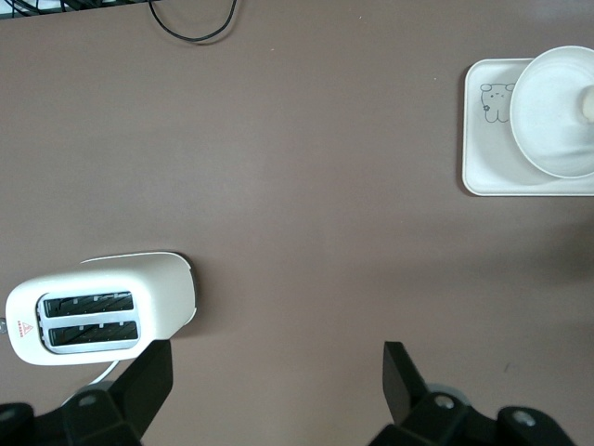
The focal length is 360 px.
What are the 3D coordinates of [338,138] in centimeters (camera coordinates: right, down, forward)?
(6.5, -14.9, 60.9)

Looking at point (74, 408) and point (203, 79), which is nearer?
point (74, 408)

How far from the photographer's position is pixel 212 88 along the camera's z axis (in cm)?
61.1

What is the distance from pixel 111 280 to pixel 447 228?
52.9cm

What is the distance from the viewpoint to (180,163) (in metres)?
0.622

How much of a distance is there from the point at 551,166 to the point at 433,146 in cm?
19.8

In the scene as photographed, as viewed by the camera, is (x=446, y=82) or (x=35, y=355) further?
(x=446, y=82)

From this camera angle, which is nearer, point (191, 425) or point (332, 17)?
point (332, 17)

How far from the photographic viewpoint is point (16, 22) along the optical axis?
0.616 meters

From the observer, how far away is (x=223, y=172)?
2.035 feet

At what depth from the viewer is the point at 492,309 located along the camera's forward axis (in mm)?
617

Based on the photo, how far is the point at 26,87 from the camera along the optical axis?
62.3 centimetres

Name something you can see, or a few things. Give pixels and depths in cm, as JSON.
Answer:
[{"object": "rectangular cream tray", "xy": [486, 158], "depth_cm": 59.9}, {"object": "round cream-white plate", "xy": [557, 121], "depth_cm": 58.9}, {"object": "cream toaster", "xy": [97, 312], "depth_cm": 51.9}]

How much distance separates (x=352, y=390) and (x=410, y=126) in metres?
0.470

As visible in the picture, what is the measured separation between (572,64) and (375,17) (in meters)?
0.328

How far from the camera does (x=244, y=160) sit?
618mm

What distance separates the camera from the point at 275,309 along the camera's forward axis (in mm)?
633

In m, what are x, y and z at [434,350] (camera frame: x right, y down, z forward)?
(0.236, 0.216, 0.626)
